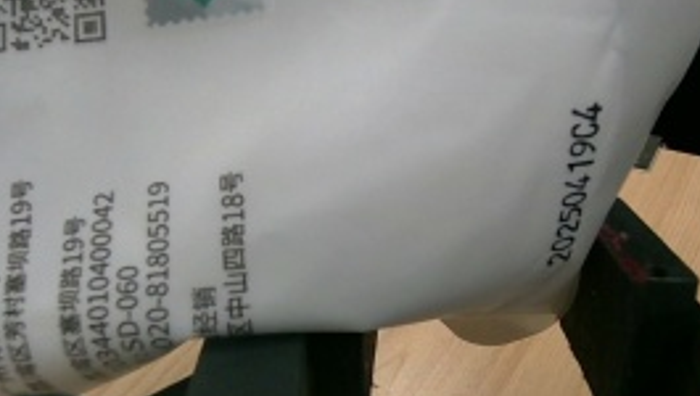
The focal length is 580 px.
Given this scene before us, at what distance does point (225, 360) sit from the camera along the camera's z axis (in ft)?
0.203

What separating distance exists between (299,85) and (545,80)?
0.026 m

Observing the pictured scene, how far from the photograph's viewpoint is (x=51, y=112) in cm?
6.6

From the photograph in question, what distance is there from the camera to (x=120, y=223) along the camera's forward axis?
0.064 meters

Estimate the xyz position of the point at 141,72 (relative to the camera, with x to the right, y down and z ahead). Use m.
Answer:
(-0.022, -0.014, 0.065)

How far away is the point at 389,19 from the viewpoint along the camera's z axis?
0.060 meters

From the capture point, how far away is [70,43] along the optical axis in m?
0.066

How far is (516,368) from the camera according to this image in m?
0.220

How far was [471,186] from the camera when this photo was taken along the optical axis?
5.9cm

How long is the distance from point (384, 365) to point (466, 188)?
18.3 cm

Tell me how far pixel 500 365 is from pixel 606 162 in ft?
0.580

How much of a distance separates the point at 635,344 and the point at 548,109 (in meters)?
0.033

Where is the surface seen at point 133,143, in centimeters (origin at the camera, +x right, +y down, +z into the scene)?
(-2.3, -0.6, 6.5)

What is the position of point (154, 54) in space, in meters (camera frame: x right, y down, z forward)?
(-0.021, -0.016, 0.065)

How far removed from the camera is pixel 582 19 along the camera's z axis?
5.8 centimetres

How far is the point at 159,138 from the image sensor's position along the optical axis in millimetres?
64

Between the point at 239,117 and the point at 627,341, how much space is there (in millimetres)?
54
